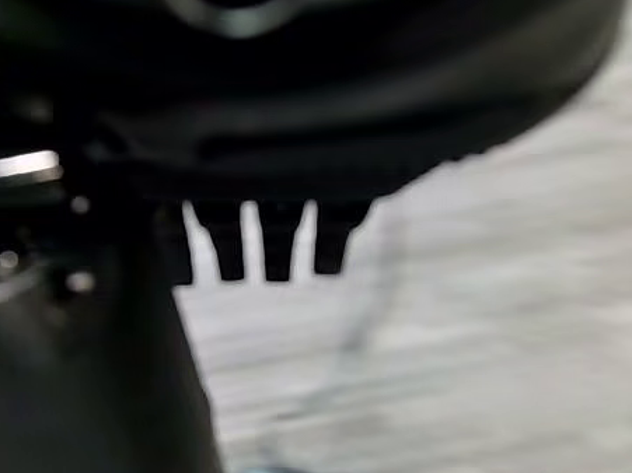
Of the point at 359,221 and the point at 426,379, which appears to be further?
the point at 426,379

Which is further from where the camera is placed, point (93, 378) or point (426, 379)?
point (426, 379)

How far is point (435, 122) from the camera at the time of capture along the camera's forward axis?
0.185ft

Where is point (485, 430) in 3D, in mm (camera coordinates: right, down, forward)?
(241, 278, 605)

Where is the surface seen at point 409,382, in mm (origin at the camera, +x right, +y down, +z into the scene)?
(137, 216, 618)

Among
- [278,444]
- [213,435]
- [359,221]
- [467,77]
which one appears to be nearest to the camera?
[467,77]

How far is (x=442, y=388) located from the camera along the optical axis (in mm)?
618

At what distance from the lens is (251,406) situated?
0.582 m

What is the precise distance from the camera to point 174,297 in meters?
0.071

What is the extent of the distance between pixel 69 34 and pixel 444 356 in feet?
2.154

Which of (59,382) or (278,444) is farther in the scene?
(278,444)

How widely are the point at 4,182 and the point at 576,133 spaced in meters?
0.822

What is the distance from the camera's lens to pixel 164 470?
6.6 centimetres

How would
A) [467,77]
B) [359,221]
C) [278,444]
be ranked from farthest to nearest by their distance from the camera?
[278,444]
[359,221]
[467,77]

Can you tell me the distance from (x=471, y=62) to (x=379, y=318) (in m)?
0.613

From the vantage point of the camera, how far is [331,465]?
1.891 ft

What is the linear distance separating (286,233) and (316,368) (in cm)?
53.2

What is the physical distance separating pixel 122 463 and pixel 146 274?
3.0cm

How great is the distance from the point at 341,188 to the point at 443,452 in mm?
633

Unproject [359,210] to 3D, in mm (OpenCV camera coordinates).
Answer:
(11, -6, 113)

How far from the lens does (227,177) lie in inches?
2.50

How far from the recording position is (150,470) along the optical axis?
0.063 m

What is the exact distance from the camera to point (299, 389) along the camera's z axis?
0.600m
